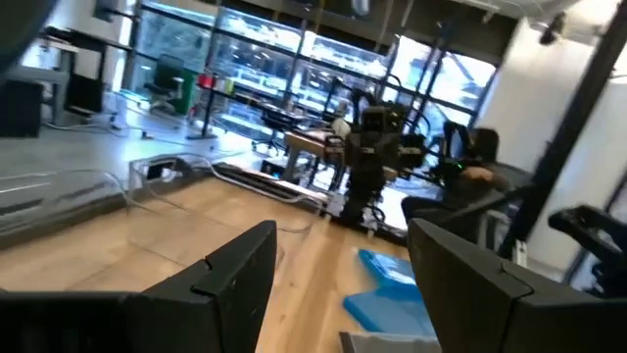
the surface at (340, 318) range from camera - 43.6cm.
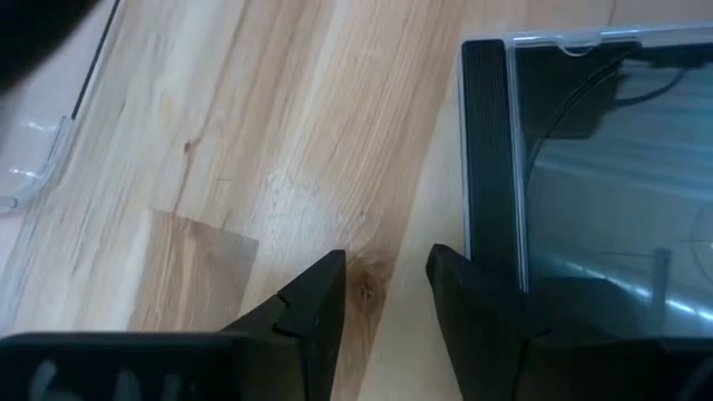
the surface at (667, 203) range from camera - 8.6cm.
